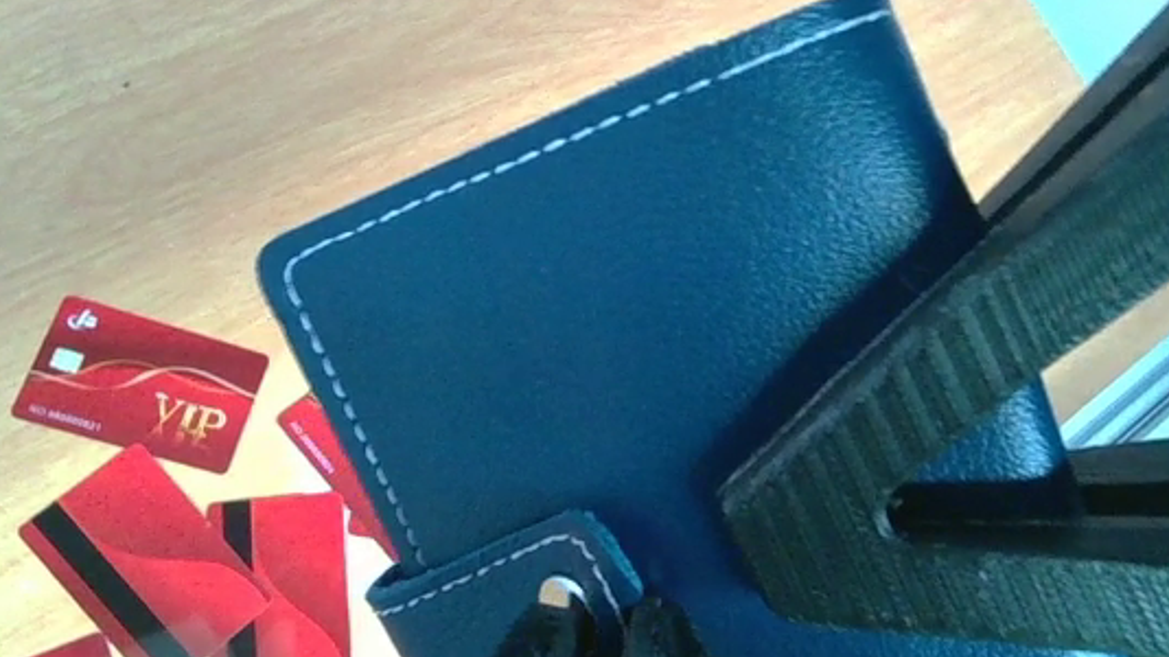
Operator: Work out how far the red VIP card at (123, 539) is from the camera's viewpoint.
1. 114 mm
2. 66 mm
3. 337 mm
4. 196 mm
Robot: 3
Operator: Work out how far the red credit card at (117, 375) is from the camera's viewpoint.
1. 1406 mm
2. 175 mm
3. 350 mm
4. 702 mm
Robot: 3
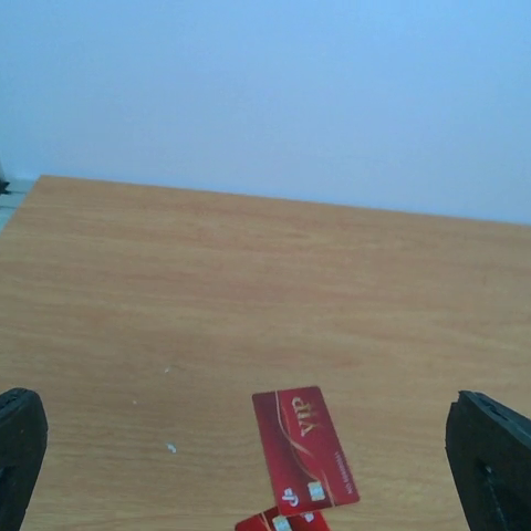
Operator: Work out how far the red credit card at (309, 470) is from the camera's viewpoint.
1. 77 mm
2. 285 mm
3. 184 mm
4. 119 mm
Robot: 2
